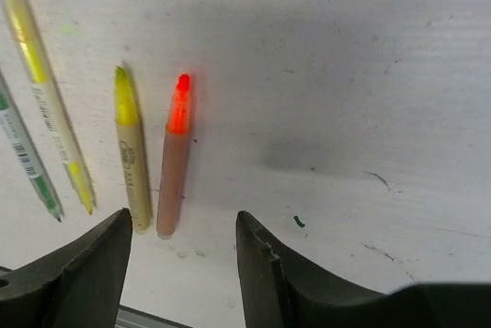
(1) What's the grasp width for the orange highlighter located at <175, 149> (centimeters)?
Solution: 1 cm
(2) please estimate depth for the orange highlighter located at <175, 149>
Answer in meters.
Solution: 0.17 m
